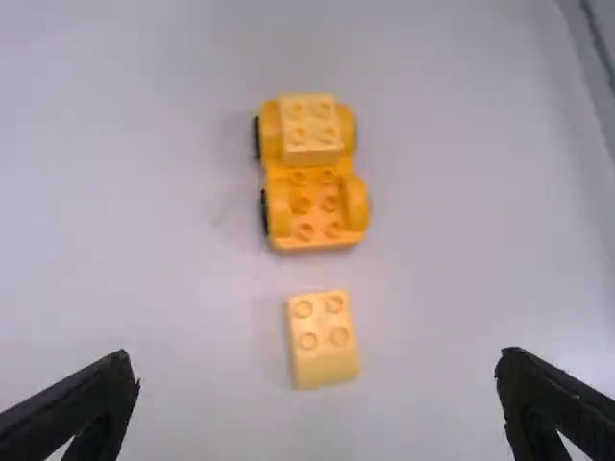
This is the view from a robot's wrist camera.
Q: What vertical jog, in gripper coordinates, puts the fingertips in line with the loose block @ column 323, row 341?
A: down by 6.1 centimeters
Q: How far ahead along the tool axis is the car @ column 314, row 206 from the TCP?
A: 12.7 centimeters
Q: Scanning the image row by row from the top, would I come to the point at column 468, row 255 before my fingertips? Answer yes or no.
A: yes
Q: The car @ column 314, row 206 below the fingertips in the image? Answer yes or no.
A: no
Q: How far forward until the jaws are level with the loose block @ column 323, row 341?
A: 7.8 centimeters
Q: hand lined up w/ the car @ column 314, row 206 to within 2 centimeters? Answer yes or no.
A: yes
